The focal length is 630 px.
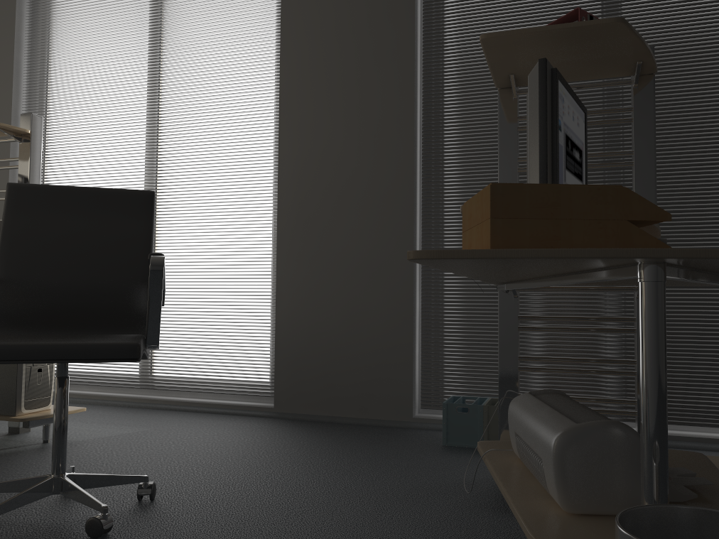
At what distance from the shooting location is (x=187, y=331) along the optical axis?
381 centimetres

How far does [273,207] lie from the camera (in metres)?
3.67

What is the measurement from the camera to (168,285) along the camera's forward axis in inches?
158

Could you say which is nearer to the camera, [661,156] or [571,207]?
[571,207]

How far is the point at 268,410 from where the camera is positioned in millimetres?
3547

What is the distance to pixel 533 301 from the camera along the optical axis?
319 cm

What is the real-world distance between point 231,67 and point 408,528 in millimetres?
2953

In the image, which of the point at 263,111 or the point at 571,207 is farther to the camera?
the point at 263,111

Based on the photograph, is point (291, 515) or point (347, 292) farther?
point (347, 292)

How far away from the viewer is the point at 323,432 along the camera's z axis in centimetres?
314

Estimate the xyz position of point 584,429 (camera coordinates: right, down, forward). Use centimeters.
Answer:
(39, 28, 110)

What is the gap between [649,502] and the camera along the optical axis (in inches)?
39.5

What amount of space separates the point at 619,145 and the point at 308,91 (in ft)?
5.53

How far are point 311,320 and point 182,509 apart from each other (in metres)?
1.63

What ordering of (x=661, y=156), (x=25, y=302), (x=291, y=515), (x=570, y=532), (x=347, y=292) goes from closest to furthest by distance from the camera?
(x=570, y=532) → (x=291, y=515) → (x=25, y=302) → (x=661, y=156) → (x=347, y=292)

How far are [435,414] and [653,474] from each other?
243cm

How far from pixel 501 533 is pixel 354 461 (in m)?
0.90

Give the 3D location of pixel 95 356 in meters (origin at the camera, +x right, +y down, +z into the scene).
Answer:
(-0.69, 0.23, 1.64)

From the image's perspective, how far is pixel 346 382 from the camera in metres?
3.41

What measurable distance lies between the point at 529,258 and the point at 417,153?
254cm

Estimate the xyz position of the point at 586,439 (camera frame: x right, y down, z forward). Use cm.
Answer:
(39, 30, 109)

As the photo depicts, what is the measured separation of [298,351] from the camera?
3.51m

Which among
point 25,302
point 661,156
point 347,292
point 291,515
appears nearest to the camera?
point 291,515
